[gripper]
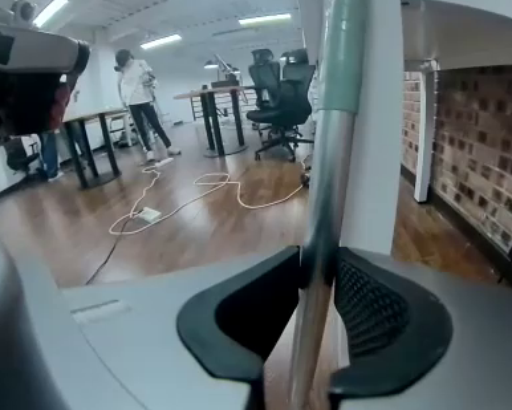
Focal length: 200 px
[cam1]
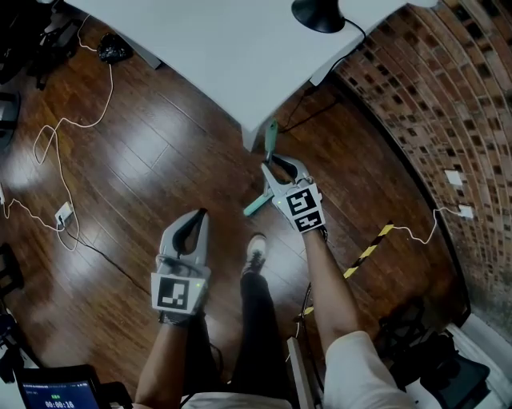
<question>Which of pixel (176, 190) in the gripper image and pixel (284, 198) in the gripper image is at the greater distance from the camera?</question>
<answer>pixel (176, 190) in the gripper image</answer>
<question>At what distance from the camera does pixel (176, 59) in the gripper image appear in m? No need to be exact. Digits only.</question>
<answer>4.6</answer>
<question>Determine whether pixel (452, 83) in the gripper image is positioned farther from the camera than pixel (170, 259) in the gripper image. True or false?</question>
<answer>false</answer>
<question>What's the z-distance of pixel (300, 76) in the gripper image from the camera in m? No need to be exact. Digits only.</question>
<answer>1.7</answer>
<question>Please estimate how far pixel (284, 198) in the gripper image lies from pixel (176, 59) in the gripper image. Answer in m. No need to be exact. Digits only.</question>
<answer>5.6</answer>
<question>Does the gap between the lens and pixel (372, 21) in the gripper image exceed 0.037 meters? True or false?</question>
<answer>true</answer>
